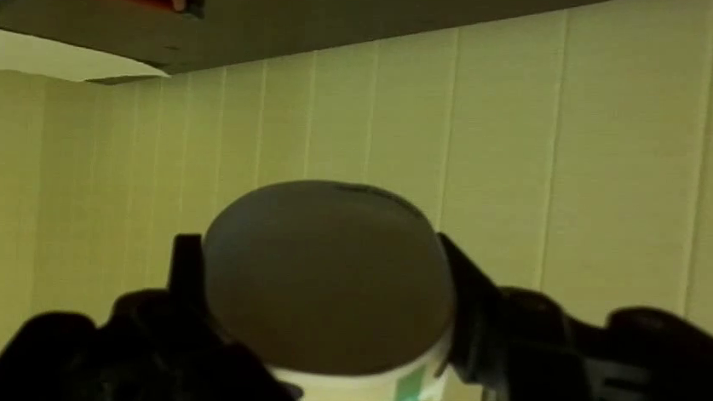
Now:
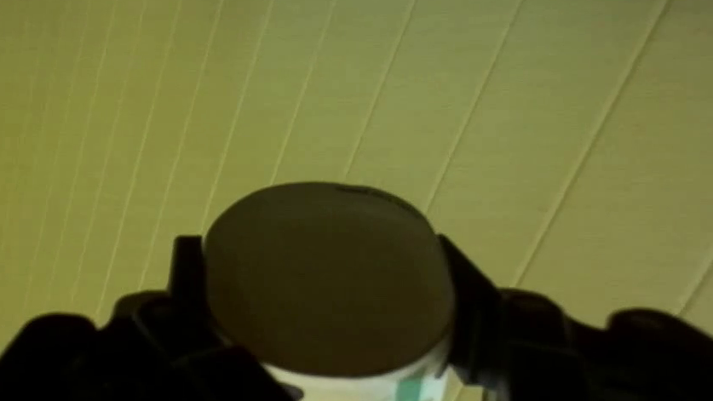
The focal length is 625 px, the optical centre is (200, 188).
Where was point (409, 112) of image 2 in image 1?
[484, 196]
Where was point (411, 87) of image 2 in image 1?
[478, 171]
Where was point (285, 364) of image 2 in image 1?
moved
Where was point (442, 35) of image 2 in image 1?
[494, 112]
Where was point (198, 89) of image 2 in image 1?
hidden
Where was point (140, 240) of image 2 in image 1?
out of view
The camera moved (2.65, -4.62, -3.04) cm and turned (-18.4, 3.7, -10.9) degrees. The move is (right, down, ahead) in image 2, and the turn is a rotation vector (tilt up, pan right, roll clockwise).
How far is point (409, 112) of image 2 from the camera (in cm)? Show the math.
Same point in image 1: (484, 196)
Lens distortion: small
Without the rotation = (484, 196) rotated by (18.4, -3.7, 10.9) degrees = (458, 45)
Disparity in y = 45 − 112 = -67 px
Pixels from centre = 45 − 188 = -143 px
Depth = (focal length × move down − pixels from centre × move ahead) / disparity = (625 × (-4.62) − (-143) × (-3.04)) / (-67) = (-2887.5 − 434.72) / (-67) = -3322.22 / (-67) = 49.6 cm
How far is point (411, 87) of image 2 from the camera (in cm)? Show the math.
Same point in image 1: (478, 171)
Lens distortion: small
Without the rotation = (478, 171) rotated by (18.4, -3.7, 10.9) degrees = (460, 18)
Disparity in y = 18 − 87 = -69 px
Pixels from centre = 18 − 188 = -170 px
Depth = (focal length × move down − pixels from centre × move ahead) / disparity = (625 × (-4.62) − (-170) × (-3.04)) / (-69) = (-2887.5 − 516.8) / (-69) = -3404.3 / (-69) = 49.3 cm
